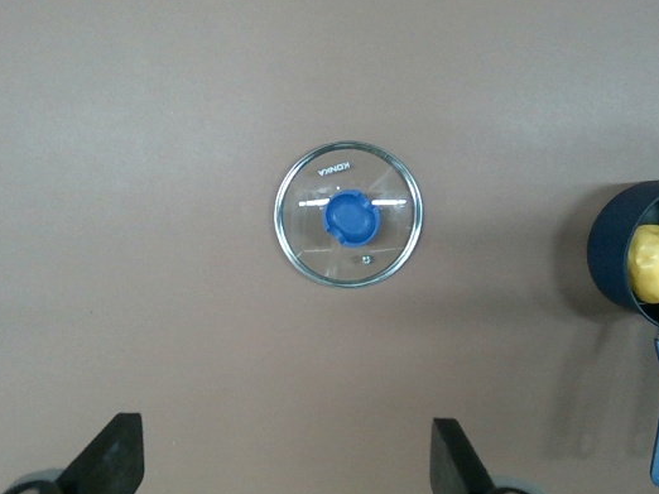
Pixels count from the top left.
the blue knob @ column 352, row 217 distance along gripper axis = 36.8 centimeters
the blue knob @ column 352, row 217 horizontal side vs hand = Right
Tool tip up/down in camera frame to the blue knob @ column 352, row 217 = Up
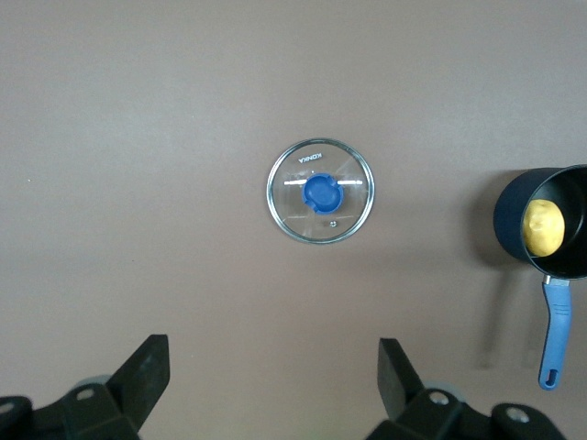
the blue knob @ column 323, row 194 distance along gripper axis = 36.3 centimeters
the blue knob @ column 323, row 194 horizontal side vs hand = Right
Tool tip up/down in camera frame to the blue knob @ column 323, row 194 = Up
